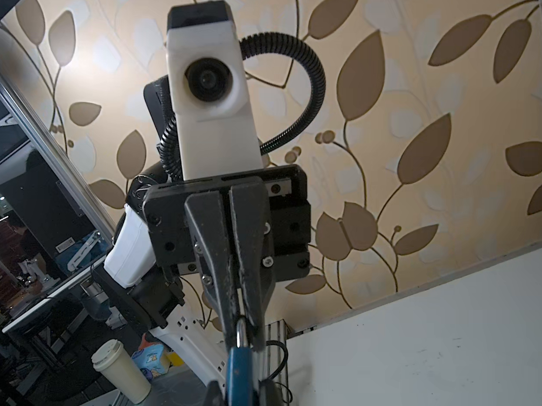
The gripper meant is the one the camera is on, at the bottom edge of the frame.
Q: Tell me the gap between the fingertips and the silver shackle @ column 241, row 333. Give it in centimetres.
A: Measured at the fingertips, my distance to the silver shackle @ column 241, row 333 is 2.3 centimetres.
